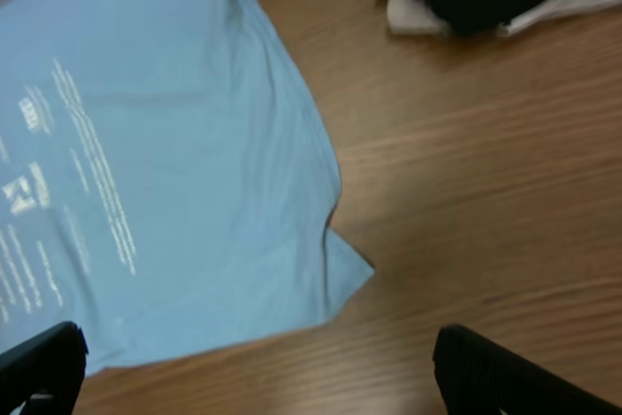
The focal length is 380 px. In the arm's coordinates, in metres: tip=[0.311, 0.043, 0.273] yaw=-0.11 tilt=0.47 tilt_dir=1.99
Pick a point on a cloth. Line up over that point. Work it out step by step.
Cloth: at (118, 173)
Spot straight below the gripper: (331, 234)
Offset right in the picture ≈ -0.241 m
Offset up in the picture ≈ 0.061 m
Picture right, in the arm's axes = (cos(yaw), sin(yaw)) = (cos(-0.11), sin(-0.11)) = (0.994, -0.110)
Picture up, in the arm's axes = (-sin(yaw), cos(yaw)) = (0.110, 0.994)
Move = offset right × picture right + offset up × picture up = -0.241 × (0.994, -0.110) + 0.061 × (0.110, 0.994) = (-0.233, 0.087) m
New position = tip + move = (0.311, 0.043) + (-0.233, 0.087) = (0.078, 0.130) m
Distance to move = √((-0.233)² + 0.087²) = 0.249 m
Lined up to begin with (within 0.02 m)? 0.249 ≥ 0.02, so no
